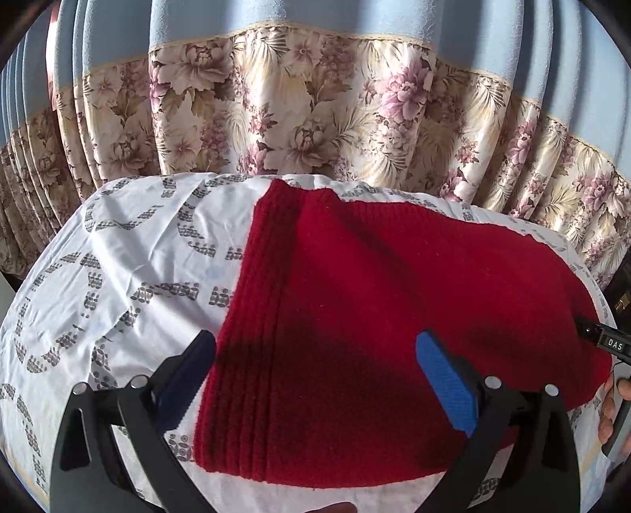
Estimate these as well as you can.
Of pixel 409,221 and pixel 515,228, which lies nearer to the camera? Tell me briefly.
Pixel 409,221, I think.
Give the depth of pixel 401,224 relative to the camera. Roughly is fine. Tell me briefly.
About 0.23 meters.
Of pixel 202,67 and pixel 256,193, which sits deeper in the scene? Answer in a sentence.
I'd go with pixel 202,67.
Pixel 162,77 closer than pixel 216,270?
No.
